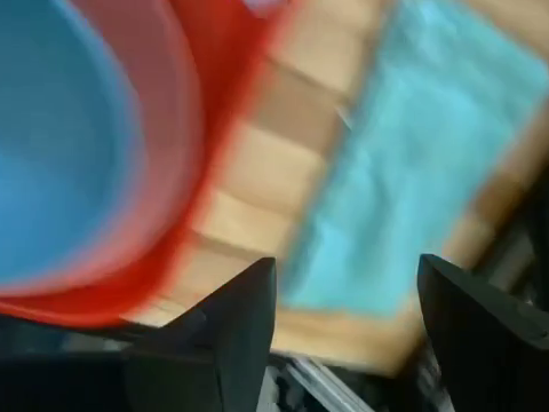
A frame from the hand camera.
What is the distance between the camera and the spot at <502, 92>? In meters, please. Just the number. 0.245
Which of these is closer to the viewer: the spot at <499, 149> or the spot at <348, 354>? spot at <499, 149>
What's the front-to-back distance from the spot at <460, 308> to the spot at <482, 87>, relative to the camera? In meters, please. Just the number. 0.166
Distance of the spot at <502, 92> relative to the spot at <275, 151>? In meters, please. Just the number. 0.165
The spot at <460, 308> to the spot at <348, 354>, how far? In meters, please. Just the number. 0.305
